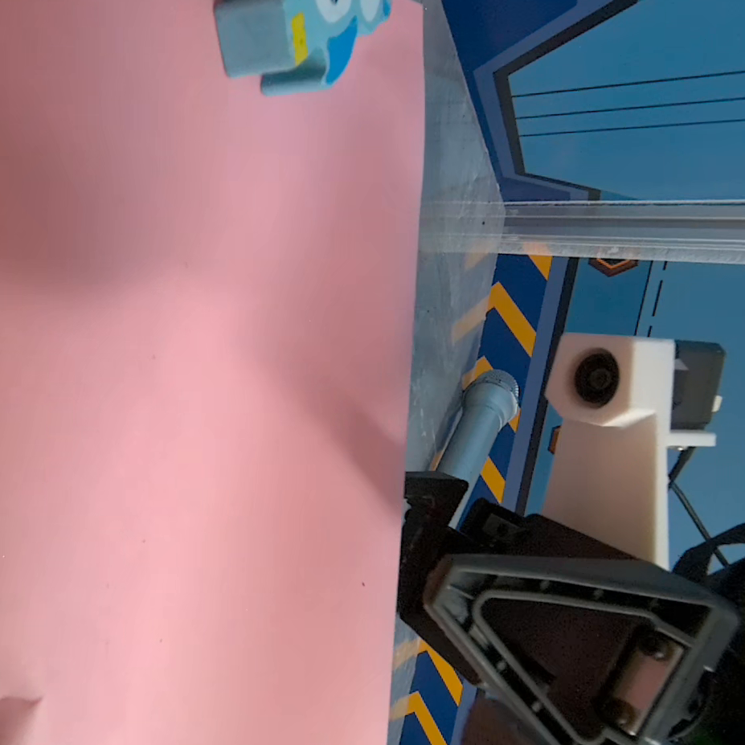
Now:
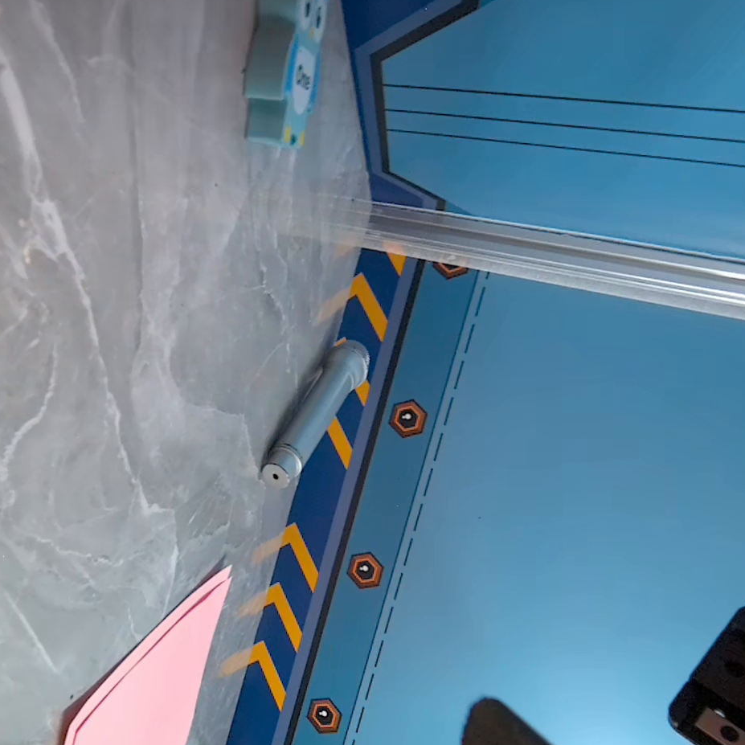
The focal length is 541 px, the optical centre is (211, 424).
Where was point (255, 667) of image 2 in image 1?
[411, 719]
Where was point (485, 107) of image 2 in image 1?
[651, 95]
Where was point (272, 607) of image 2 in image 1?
[424, 654]
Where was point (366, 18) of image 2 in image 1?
[485, 39]
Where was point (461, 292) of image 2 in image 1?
[631, 290]
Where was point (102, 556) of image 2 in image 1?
hidden
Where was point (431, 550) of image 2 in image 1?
hidden
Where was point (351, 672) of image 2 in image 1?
hidden
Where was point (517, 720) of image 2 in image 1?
on the gripper
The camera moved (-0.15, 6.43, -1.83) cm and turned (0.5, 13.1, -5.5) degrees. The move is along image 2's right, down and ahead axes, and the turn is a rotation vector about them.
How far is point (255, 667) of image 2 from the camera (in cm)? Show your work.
Same point in image 1: (411, 719)
Lens distortion: small, but non-square pixels can throw off triangulation
Depth by eye ~ 77.1 cm
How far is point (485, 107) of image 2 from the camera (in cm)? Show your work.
Same point in image 1: (651, 95)
Lens distortion: small, but non-square pixels can throw off triangulation
Depth by eye ~ 43.5 cm
